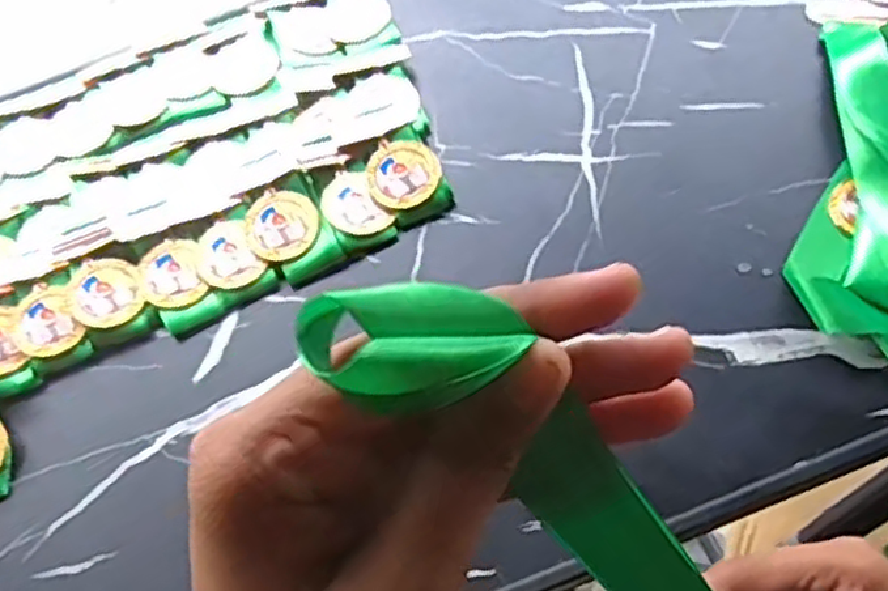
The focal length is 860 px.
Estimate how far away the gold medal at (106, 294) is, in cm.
42.9
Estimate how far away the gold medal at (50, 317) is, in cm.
42.7
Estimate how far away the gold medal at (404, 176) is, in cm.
44.3
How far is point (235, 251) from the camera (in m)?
0.43
